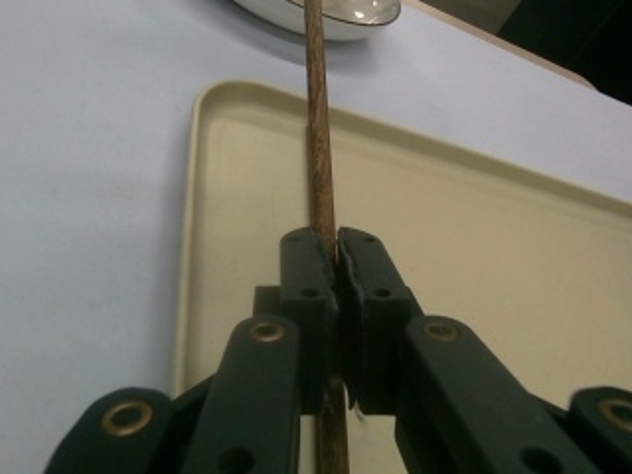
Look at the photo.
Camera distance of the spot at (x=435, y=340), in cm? The depth is 6.9 centimeters.
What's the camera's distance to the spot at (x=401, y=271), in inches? 7.8 inches or so.
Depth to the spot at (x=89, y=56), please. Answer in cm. Its depth is about 18.8 centimeters.
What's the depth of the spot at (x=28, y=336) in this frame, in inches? I'd estimate 4.5 inches.
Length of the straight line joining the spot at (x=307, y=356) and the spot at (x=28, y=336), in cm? About 8.8 centimeters apart.
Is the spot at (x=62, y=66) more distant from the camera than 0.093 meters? yes
